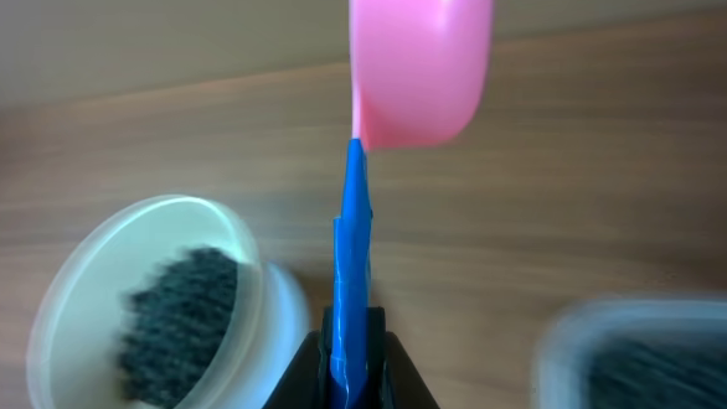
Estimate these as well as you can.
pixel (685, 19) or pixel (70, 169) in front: pixel (685, 19)
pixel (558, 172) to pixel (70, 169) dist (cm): 60.5
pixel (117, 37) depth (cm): 50.6
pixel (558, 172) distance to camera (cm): 33.2
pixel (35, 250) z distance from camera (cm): 48.1
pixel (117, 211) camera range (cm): 47.0
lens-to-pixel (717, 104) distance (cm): 31.9
